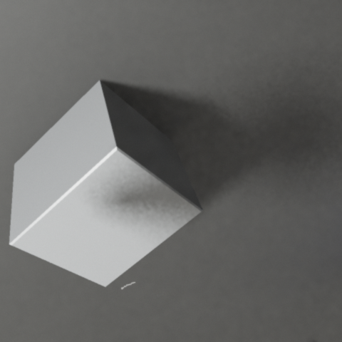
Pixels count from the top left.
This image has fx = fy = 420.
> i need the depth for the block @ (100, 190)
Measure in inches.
The depth is 5.1 in.
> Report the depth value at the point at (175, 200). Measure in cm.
About 14.0 cm from the camera.
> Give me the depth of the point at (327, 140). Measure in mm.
Maybe 203 mm.
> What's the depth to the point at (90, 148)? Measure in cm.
The camera is 13.2 cm from the point at (90, 148).
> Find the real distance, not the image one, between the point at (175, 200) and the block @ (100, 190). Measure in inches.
About 1.0 in, straight-line.
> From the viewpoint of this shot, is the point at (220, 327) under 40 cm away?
yes
